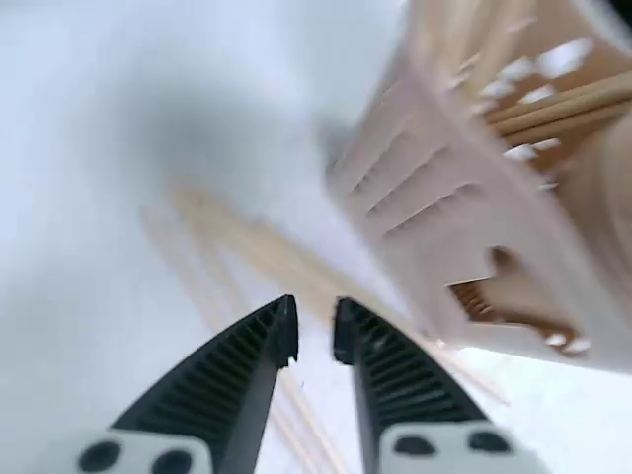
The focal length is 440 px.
Prompt: which is deeper the blurred loose chopsticks at (x=247, y=247) or pixel (x=397, y=123)
Response: the blurred loose chopsticks at (x=247, y=247)

Prompt: Checking: how far is pixel (x=422, y=333) from my camera right now?
Response: around 0.27 metres

Prompt: What's the camera depth reading for pixel (x=268, y=186)?
Response: around 0.27 metres

Prompt: Is pixel (x=90, y=66) less than 0.1 metres out from the lens? (yes/no)
Response: no

